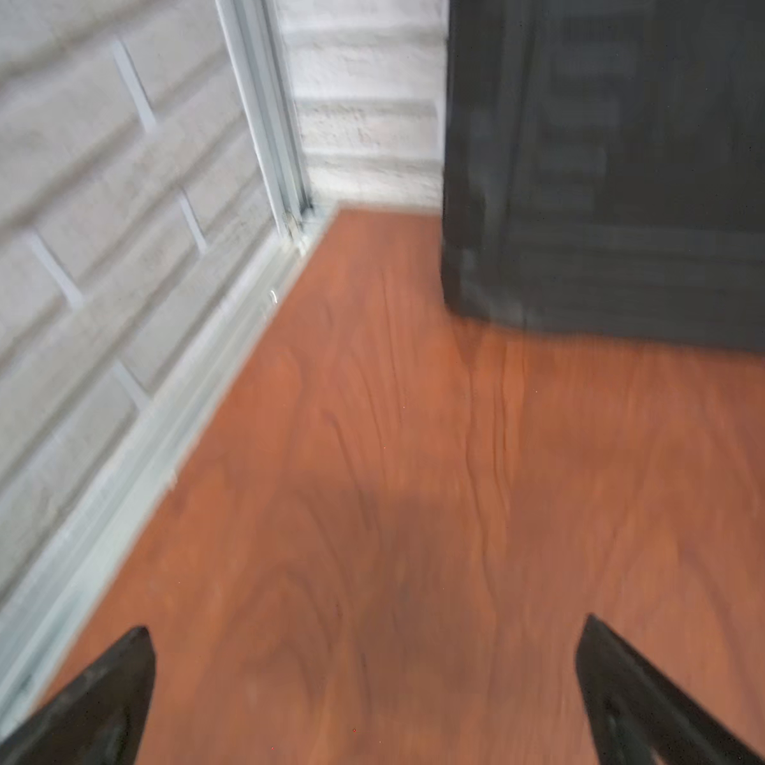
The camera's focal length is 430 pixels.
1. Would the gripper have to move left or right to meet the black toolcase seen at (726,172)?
The black toolcase seen at (726,172)? right.
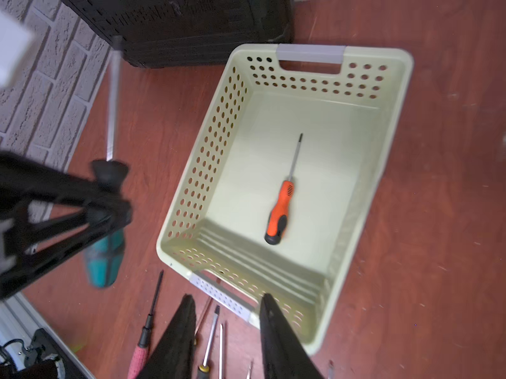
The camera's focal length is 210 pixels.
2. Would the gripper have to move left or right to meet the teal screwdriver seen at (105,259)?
The teal screwdriver seen at (105,259)? left.
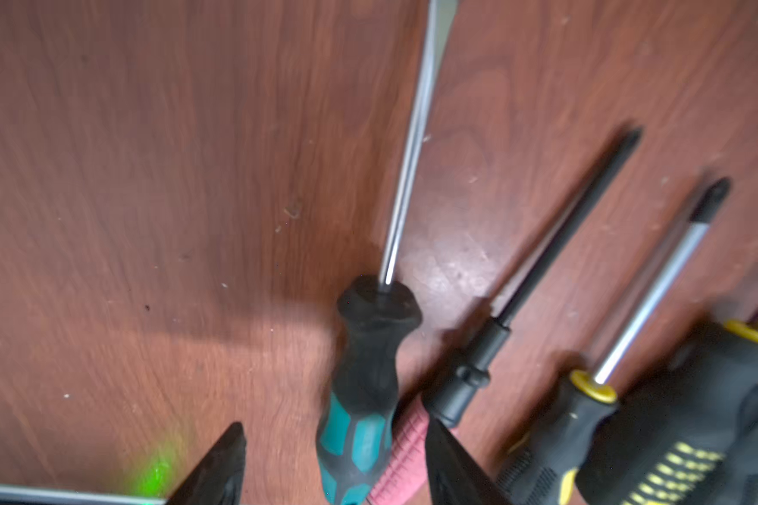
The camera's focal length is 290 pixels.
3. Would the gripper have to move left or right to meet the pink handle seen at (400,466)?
The pink handle seen at (400,466)? right.
